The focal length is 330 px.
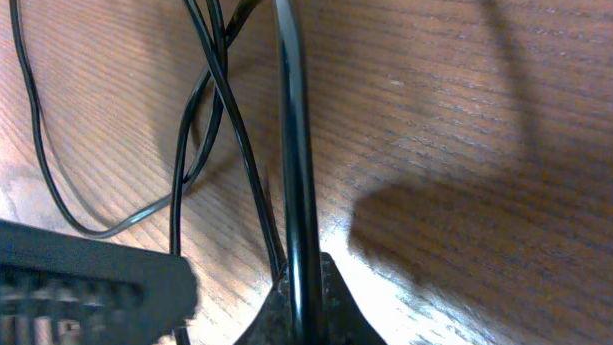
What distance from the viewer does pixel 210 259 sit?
150 millimetres

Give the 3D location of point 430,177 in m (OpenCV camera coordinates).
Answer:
(0.037, 0.001, 0.098)

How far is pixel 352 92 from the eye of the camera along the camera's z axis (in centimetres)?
10.9

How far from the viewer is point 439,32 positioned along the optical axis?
9.5 cm

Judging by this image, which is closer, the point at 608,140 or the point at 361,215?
the point at 608,140

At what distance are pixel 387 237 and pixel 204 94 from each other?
3.93 inches

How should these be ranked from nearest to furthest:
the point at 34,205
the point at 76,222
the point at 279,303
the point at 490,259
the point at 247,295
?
the point at 279,303
the point at 490,259
the point at 247,295
the point at 76,222
the point at 34,205

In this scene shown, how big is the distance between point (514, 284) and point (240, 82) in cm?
11.7

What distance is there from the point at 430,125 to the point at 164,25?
0.448 ft

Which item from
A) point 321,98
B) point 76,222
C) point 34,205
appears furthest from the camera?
point 34,205

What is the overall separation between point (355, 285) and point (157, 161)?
0.117 meters

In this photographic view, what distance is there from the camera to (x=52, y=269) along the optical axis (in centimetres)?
7.0

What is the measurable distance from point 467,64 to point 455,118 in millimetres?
15

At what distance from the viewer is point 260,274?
13.5 centimetres

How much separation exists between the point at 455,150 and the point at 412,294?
4.7cm

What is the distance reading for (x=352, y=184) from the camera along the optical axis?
11.1cm

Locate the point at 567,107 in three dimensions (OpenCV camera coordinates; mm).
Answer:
(65, -16, 81)

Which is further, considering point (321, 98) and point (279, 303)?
point (321, 98)

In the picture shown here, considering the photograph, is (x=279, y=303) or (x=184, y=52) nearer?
(x=279, y=303)

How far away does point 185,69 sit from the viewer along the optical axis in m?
0.152

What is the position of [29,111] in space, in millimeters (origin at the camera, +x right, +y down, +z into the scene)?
(-216, -48, 247)

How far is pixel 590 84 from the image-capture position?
0.257ft

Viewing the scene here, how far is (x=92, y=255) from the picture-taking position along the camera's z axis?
7.6 cm
